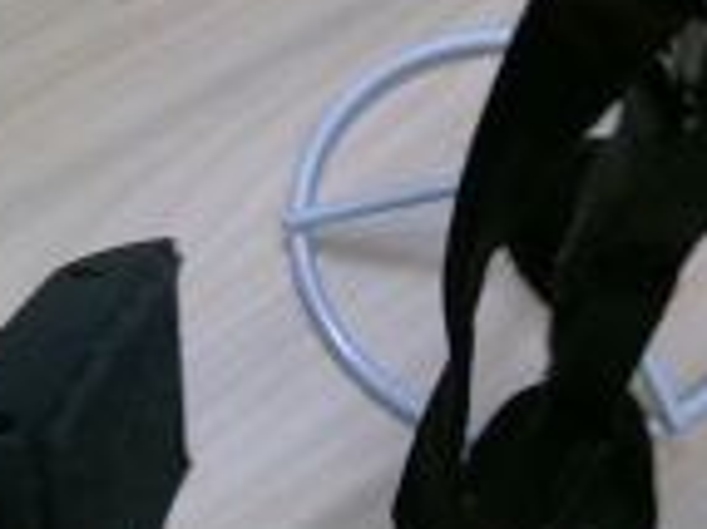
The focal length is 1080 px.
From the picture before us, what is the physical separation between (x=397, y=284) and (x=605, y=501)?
81 millimetres

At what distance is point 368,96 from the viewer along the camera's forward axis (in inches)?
12.73

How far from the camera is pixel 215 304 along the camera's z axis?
0.291 metres

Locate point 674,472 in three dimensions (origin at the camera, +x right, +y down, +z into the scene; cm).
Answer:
(8.3, 5.3, 26.8)

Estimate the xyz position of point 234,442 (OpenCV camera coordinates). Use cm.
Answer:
(-3.0, 4.5, 27.2)

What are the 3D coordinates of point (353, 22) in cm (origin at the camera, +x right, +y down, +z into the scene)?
(0.1, -7.5, 34.0)

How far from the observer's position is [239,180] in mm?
311

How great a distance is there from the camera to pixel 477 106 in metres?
0.325

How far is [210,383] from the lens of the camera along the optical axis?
11.01 inches

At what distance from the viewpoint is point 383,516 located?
262 mm

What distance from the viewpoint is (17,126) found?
1.048ft

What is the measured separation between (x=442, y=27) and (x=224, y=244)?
10.2 centimetres

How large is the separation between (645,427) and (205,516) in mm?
112

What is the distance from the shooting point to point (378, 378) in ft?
0.907

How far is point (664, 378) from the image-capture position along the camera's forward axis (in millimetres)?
272
